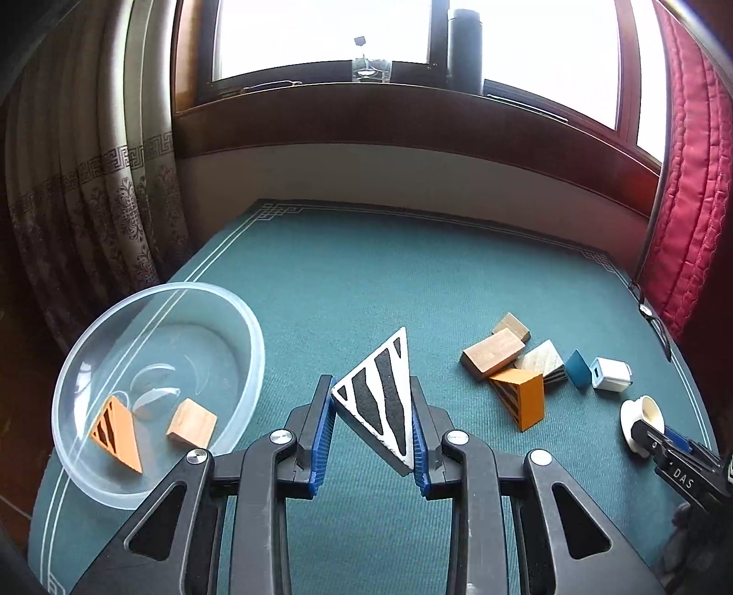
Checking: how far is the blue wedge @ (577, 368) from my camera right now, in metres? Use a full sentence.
The distance between the lens and the blue wedge @ (577, 368) is 0.210 metres.
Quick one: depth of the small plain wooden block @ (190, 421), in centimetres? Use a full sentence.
From the lens, the small plain wooden block @ (190, 421) is about 16.2 centimetres away.
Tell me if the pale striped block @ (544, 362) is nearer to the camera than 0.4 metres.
yes
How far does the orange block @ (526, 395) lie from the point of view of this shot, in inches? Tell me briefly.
The depth of the orange block @ (526, 395) is 7.3 inches.
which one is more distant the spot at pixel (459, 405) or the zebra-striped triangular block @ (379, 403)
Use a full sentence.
Of the pair the spot at pixel (459, 405) and the zebra-striped triangular block @ (379, 403), the one farther out is the spot at pixel (459, 405).
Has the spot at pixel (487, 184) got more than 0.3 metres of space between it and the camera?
yes
